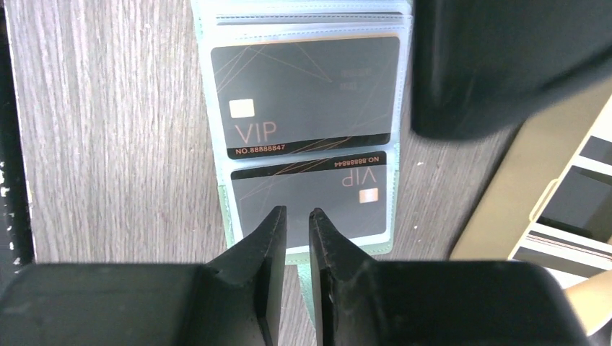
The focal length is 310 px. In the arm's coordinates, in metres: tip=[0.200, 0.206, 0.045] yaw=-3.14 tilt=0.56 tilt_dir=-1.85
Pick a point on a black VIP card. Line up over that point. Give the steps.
Black VIP card: pixel (307, 90)
Going straight down, the gripper lands at: (289, 195)
Error right in the picture ≈ 0.008 m
Error up in the picture ≈ 0.056 m
Picture right, in the arm's axes = (cos(yaw), sin(yaw)) = (cos(-3.14), sin(-3.14)) = (-1.000, -0.002)
Picture up, in the arm's axes = (-sin(yaw), cos(yaw)) = (0.002, -1.000)
Move = error right × picture right + error up × picture up = 0.008 × (-1.000, -0.002) + 0.056 × (0.002, -1.000) = (-0.008, -0.056) m
New position = tip + move = (0.200, 0.206) + (-0.008, -0.056) = (0.192, 0.150) m
Length of the move = √((-0.008)² + (-0.056)²) = 0.057 m
Already lined up (within 0.02 m)? 0.057 ≥ 0.02, so no
